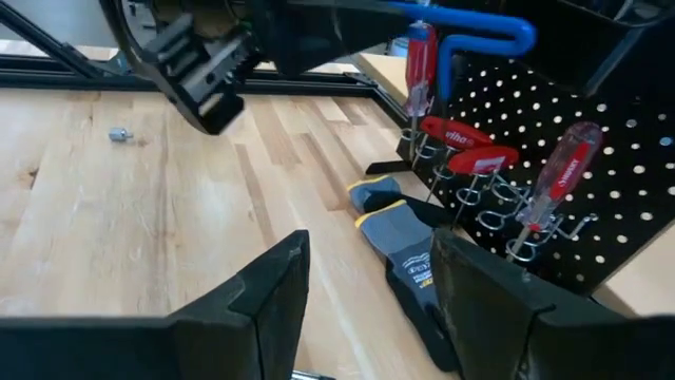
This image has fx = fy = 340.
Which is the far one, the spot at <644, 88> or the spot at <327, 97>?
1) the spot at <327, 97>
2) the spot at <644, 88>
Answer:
1
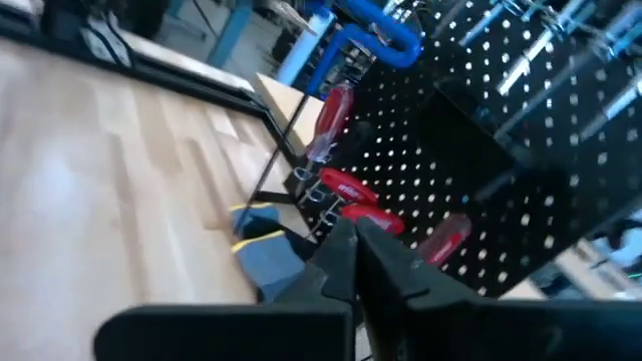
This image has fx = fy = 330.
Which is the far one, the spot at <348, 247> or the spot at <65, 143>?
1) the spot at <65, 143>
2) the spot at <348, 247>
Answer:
1
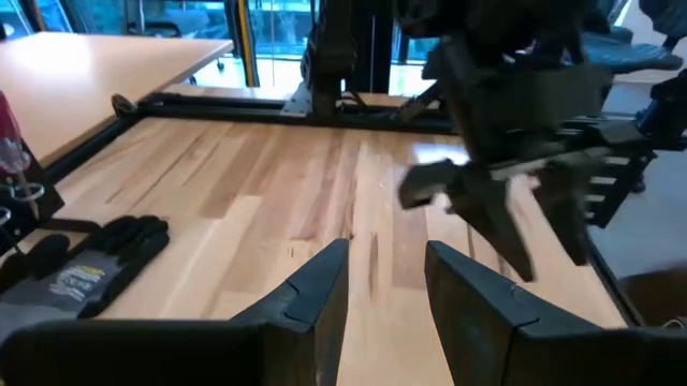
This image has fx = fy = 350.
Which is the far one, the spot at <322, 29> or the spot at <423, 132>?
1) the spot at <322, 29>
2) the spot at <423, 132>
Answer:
2
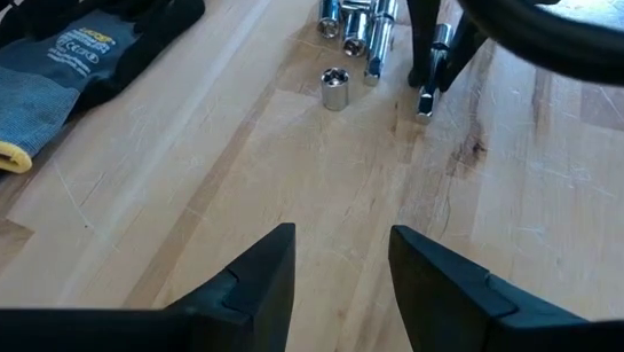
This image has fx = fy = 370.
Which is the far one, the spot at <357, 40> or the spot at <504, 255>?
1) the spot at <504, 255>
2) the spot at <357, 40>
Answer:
2
